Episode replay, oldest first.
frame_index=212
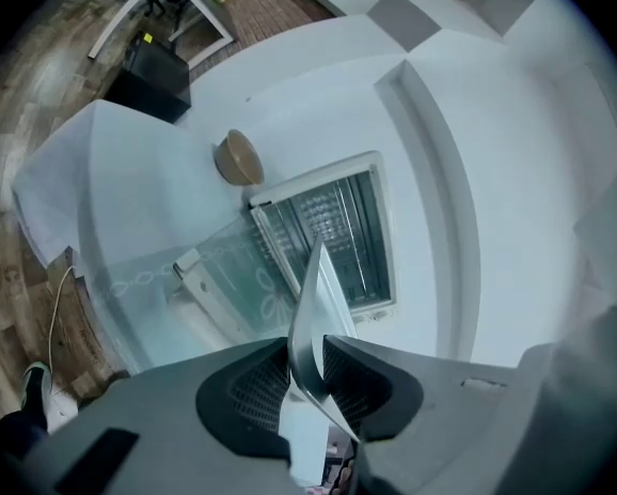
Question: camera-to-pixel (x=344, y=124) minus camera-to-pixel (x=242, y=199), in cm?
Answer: 31.6 cm

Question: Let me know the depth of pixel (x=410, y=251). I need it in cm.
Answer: 66.2 cm

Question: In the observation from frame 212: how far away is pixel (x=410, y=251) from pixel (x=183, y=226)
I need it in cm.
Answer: 78.9 cm

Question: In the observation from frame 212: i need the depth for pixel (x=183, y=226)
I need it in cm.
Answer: 17.3 cm

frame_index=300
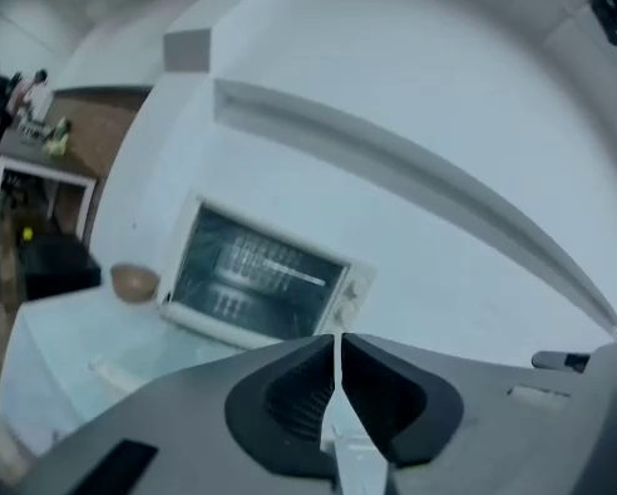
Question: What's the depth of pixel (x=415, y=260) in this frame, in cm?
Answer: 68.9 cm

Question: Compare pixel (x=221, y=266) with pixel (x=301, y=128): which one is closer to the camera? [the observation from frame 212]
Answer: pixel (x=221, y=266)

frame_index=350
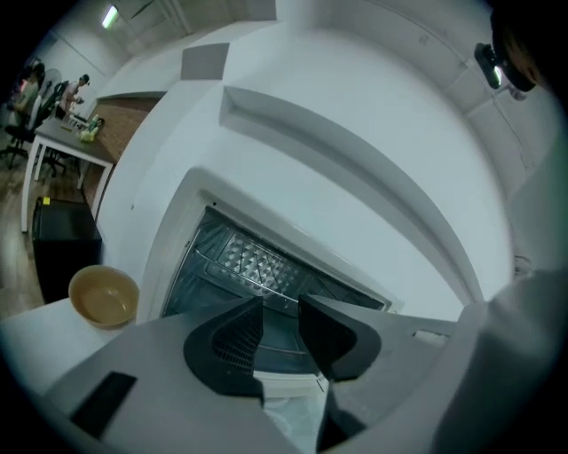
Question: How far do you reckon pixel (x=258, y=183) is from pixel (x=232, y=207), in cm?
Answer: 47.9 cm

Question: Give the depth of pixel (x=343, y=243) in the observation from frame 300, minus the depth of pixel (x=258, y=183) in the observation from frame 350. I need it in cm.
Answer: 17.9 cm

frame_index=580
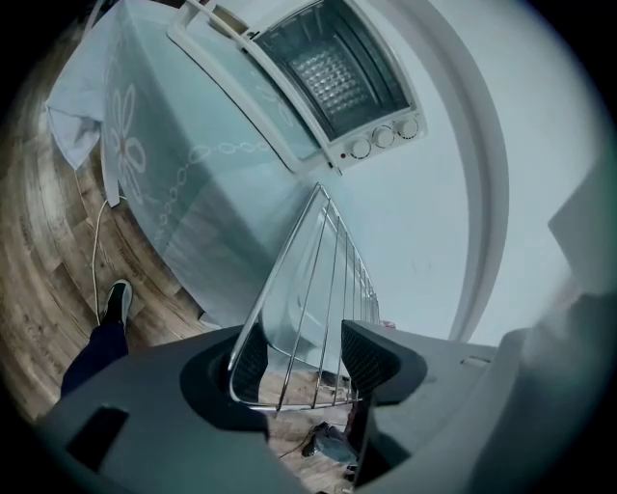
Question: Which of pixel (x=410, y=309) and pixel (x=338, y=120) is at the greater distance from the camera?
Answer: pixel (x=410, y=309)

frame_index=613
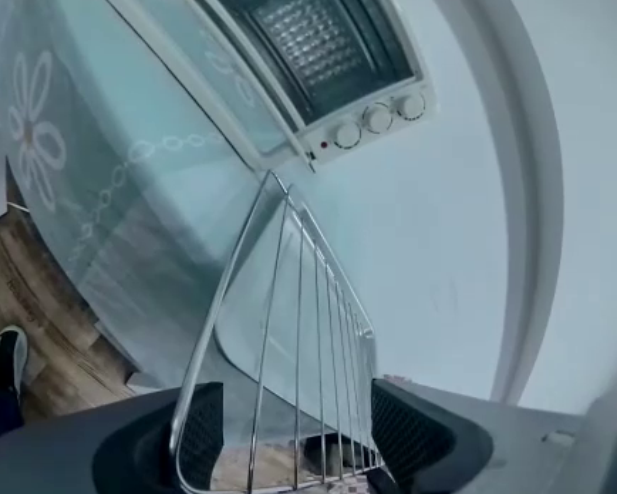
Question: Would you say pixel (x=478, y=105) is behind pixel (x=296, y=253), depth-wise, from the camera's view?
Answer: yes

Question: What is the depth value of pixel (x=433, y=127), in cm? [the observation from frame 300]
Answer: 52.2 cm

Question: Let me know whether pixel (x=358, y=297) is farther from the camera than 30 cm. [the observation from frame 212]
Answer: yes

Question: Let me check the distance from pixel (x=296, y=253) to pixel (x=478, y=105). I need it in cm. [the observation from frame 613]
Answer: 77.7 cm

